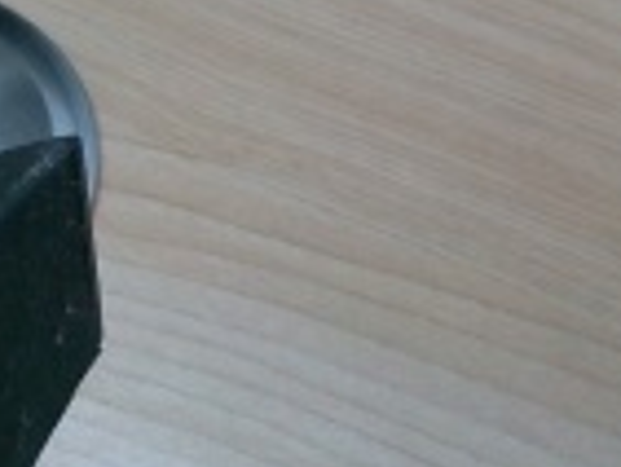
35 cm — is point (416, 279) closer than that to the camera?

Yes.

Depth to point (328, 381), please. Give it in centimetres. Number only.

19.2

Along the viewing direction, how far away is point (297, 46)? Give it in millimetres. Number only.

243

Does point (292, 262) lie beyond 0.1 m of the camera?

Yes.

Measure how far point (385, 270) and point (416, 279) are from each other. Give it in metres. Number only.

0.007

